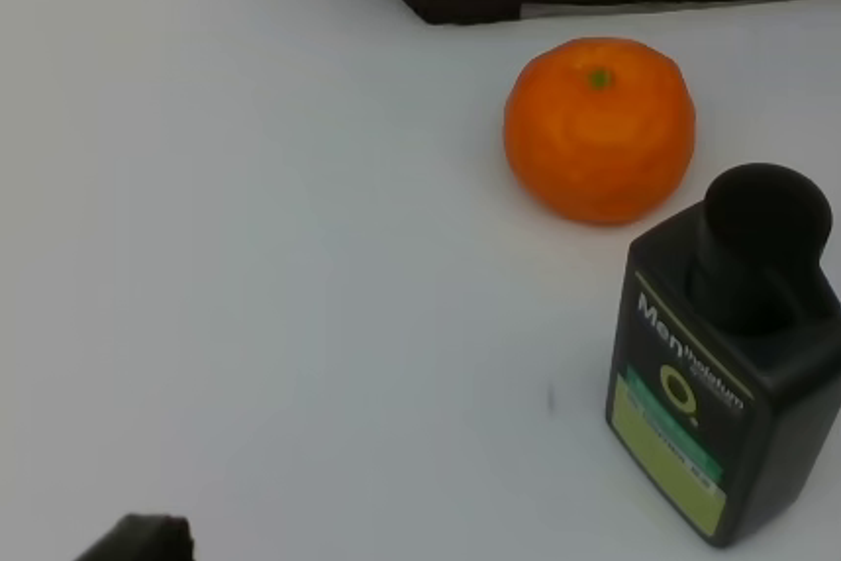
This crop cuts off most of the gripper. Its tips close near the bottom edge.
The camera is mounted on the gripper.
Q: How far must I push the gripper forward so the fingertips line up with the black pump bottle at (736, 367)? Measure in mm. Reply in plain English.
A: The fingertips would come level with the black pump bottle at (736, 367) after a forward move of 177 millimetres.
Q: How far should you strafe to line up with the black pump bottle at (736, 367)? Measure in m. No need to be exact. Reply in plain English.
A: The left/right displacement of the black pump bottle at (736, 367) relative to the tool tip is 0.06 metres to the right.
